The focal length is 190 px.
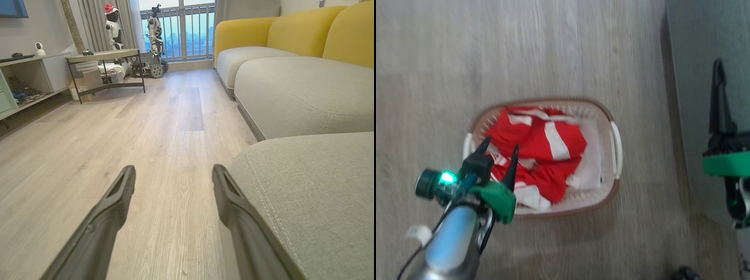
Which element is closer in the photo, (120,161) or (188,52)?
(120,161)

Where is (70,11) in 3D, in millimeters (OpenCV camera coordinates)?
(-1479, -1634, 2338)

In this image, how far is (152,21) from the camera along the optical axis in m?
2.864

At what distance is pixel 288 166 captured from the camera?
334 mm

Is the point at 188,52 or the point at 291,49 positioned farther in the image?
the point at 188,52

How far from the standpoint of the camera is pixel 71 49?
100.71 inches

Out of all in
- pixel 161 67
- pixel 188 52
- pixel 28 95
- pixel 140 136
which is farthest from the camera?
pixel 188 52

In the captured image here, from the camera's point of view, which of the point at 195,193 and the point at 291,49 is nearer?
the point at 195,193

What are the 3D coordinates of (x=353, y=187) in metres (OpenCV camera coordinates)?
(0.217, 0.062, 0.267)

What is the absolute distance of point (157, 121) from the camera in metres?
1.458

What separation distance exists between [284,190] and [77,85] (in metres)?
2.283

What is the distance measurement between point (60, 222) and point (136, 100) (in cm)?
153.5

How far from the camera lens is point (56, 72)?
187.6 centimetres

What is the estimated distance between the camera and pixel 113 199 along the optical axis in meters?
0.092

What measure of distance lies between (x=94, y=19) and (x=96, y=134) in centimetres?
263.3

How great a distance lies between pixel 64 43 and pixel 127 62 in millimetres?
976

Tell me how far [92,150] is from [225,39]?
220.9cm

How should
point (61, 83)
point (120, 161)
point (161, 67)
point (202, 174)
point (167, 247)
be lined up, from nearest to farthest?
point (167, 247) < point (202, 174) < point (120, 161) < point (61, 83) < point (161, 67)

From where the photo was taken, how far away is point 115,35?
2.929 m

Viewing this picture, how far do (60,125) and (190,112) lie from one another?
1.079 meters

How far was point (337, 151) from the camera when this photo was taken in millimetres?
345

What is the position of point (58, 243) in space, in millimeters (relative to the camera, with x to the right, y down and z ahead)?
(-421, 341, 606)

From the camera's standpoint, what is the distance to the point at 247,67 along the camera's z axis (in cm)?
133.8
